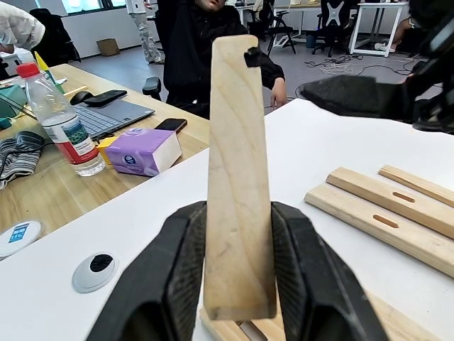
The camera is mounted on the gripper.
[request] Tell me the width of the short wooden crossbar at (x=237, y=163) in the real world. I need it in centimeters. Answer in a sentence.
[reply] To fit around the short wooden crossbar at (x=237, y=163), the fingers should spread 2.6 centimeters.
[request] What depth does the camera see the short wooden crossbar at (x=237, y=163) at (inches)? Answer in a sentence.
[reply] From where the picture was taken, the short wooden crossbar at (x=237, y=163) is about 3.8 inches away.
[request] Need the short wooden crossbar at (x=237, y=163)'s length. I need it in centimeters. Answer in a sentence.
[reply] At its longest, the short wooden crossbar at (x=237, y=163) measures roughly 13.7 centimeters.
